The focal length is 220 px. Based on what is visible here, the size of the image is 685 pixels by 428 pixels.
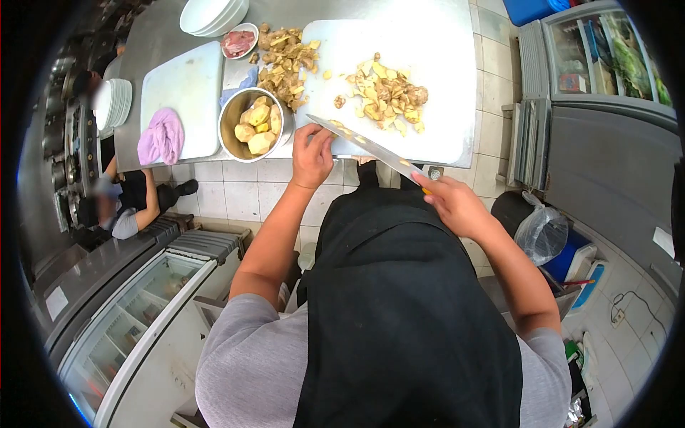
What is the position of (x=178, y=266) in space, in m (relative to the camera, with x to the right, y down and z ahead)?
(-1.153, 0.362, 1.075)

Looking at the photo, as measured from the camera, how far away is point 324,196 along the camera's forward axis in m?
1.43

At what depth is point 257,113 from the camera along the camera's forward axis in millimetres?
420

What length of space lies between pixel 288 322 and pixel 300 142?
1.054ft

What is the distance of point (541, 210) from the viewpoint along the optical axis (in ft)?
3.01

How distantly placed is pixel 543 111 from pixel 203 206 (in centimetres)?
241.0

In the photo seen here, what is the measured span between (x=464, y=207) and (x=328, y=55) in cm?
43.2

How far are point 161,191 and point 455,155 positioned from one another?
1493mm

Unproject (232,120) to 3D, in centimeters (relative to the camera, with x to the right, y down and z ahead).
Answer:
(-28.7, -21.6, 43.0)

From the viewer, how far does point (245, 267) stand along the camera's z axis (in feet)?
1.22

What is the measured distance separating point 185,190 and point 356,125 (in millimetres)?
1560

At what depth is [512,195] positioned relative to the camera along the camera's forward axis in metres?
1.25

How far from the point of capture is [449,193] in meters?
0.36

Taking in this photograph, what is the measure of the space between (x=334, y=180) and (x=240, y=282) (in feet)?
3.61

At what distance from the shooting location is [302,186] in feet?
1.55

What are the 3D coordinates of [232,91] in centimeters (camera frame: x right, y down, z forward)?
(-31.0, -30.9, 44.1)

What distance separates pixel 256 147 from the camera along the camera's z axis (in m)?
0.43

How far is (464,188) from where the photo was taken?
36.3 centimetres
